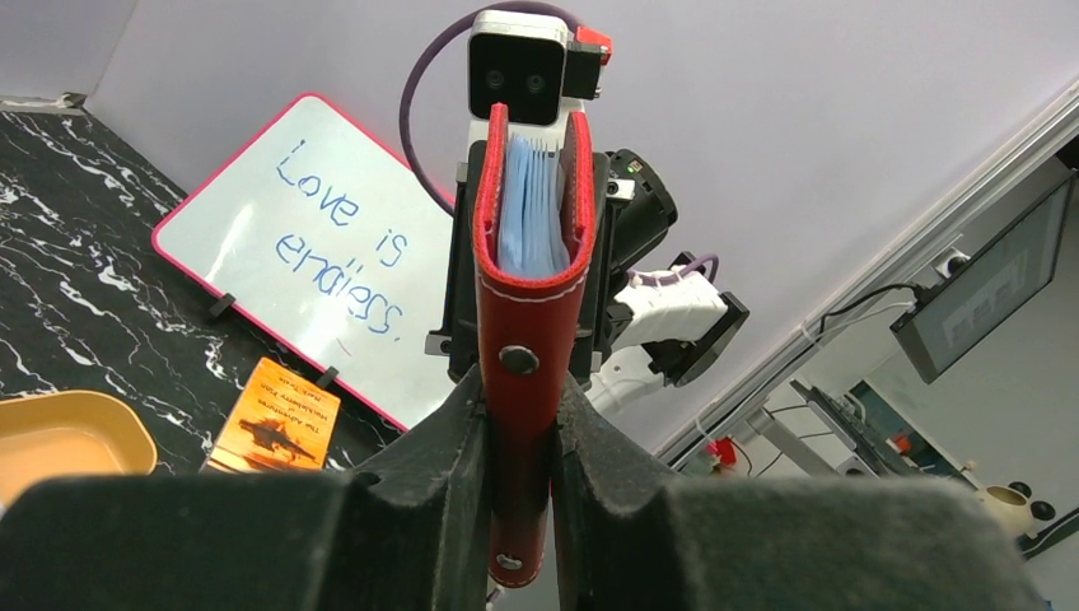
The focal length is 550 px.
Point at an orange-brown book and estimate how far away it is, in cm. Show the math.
Location: (279, 427)
Opposite edges: (231, 411), (324, 459)
Size in pixels = √((324 - 231)² + (459 - 411)²) = 105 px
True size ≈ 10.7 cm
Depth = focal length × true size / size in pixels = 550 × 10.7 / 105 = 56.0 cm
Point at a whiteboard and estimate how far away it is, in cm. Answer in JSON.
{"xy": [308, 232], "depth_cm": 72.1}
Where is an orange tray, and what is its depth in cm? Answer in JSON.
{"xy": [73, 433], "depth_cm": 45.1}
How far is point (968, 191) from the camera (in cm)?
69.2
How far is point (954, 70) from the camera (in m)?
0.675
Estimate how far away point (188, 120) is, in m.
0.835
